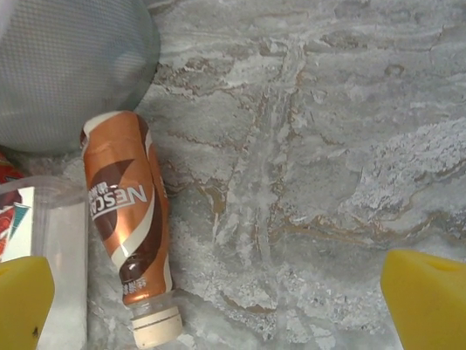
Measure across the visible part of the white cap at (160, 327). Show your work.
Actual size ≈ 3.2 cm
Opposite edges: (133, 336), (181, 321)
Apparent size = √((181 - 133)² + (336 - 321)²) = 50 px
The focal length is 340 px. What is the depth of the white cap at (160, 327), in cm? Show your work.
Depth = focal length · actual size / apparent size = 340 · 3.2 / 50 = 21.8 cm
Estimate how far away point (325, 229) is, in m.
0.240
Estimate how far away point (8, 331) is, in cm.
7.6
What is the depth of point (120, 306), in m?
0.258
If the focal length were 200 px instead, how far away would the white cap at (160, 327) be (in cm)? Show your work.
Depth = focal length · actual size / apparent size = 200 · 3.2 / 50 = 12.8 cm
